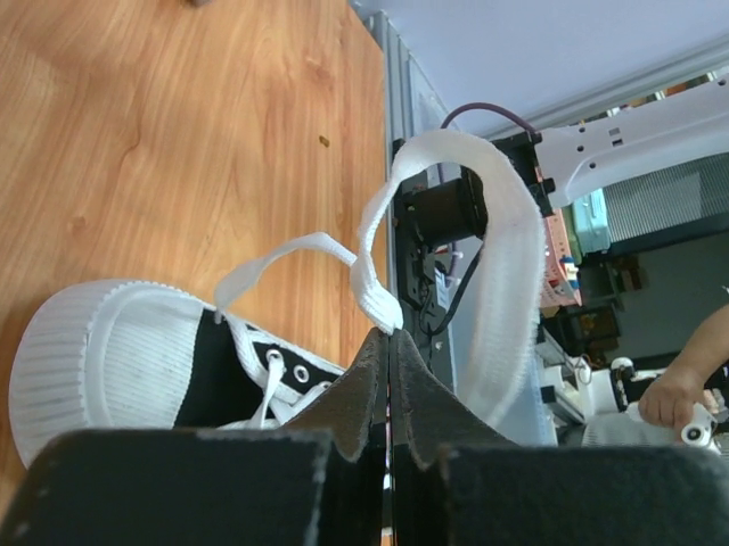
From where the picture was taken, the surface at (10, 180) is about 198mm away.
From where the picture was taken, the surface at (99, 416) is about 162mm away.
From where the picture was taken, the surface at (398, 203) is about 514mm away.
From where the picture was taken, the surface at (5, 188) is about 196mm away.
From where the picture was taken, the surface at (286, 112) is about 383mm away.
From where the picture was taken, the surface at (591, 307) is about 3972mm away.
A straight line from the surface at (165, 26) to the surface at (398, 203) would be 276mm long.
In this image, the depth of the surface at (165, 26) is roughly 295mm.
